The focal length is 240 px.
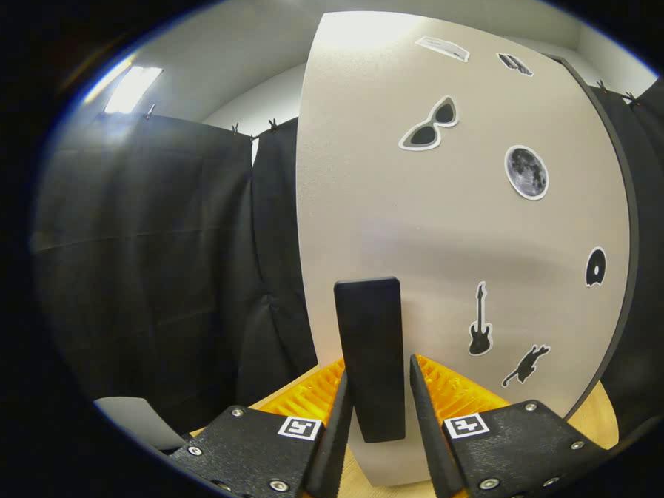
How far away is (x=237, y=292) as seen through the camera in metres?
0.95

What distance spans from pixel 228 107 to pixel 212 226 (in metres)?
1.38

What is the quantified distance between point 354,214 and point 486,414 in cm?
13.0

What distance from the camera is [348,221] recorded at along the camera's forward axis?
5.45 inches

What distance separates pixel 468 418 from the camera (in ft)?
0.18

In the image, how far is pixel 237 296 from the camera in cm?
94.4

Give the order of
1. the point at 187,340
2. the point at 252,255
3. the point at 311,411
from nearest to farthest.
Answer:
1. the point at 311,411
2. the point at 187,340
3. the point at 252,255

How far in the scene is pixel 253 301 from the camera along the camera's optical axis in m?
0.97

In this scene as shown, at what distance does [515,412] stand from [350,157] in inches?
6.51

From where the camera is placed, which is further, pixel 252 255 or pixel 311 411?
pixel 252 255

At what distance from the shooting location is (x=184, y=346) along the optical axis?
726 mm

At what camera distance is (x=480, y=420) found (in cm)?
5.0

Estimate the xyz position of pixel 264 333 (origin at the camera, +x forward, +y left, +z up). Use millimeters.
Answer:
(944, 299, -398)

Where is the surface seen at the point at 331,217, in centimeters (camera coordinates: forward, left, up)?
(14.1, 0.1, 2.1)

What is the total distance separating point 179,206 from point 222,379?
80.2cm

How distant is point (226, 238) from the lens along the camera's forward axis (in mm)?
953
